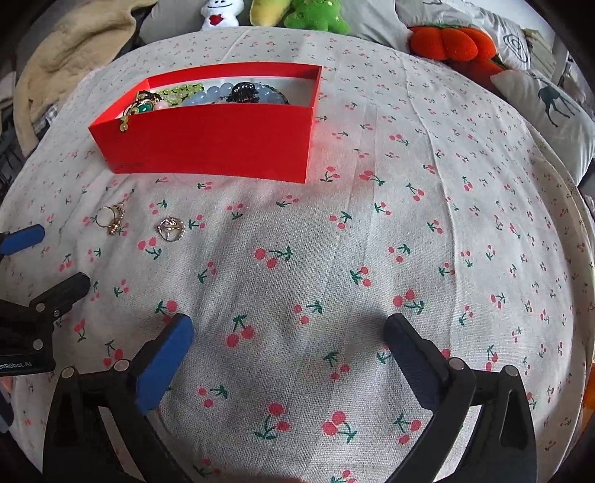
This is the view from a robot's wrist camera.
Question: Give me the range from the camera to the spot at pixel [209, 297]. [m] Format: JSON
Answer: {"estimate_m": 0.109}

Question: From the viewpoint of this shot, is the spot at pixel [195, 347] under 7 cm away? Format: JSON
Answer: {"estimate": false}

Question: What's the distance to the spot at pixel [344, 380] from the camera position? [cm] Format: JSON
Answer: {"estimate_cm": 8.8}

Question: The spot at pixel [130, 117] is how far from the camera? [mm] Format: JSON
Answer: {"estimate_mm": 106}

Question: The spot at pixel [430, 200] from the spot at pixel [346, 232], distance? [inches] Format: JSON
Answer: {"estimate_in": 3.1}

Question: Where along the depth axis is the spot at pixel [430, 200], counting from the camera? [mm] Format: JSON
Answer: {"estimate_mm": 142}

